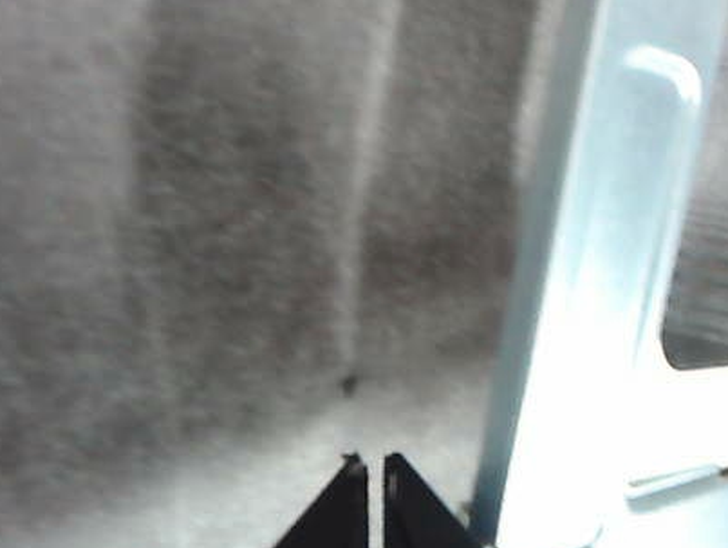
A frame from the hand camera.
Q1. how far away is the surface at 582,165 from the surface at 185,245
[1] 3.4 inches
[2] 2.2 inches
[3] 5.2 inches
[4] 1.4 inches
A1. [2] 2.2 inches

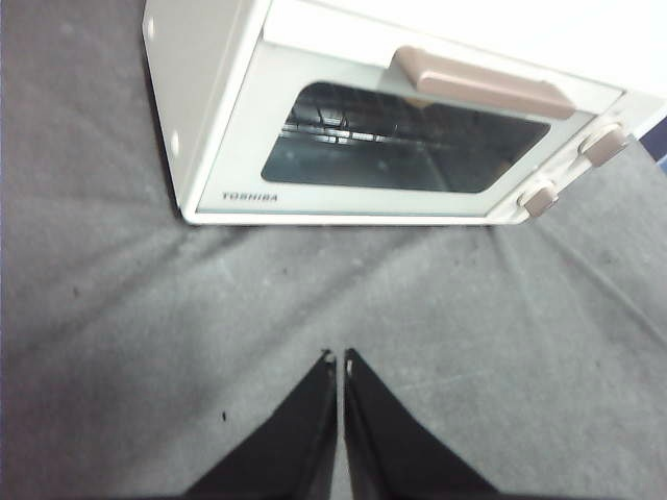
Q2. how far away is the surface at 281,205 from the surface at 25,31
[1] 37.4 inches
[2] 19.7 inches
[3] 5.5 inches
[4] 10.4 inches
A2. [4] 10.4 inches

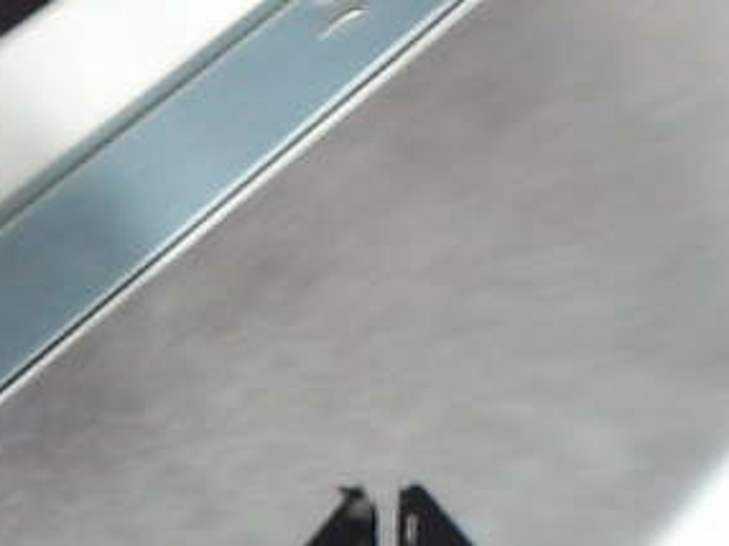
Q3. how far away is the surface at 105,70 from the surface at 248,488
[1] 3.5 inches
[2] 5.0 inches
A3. [1] 3.5 inches

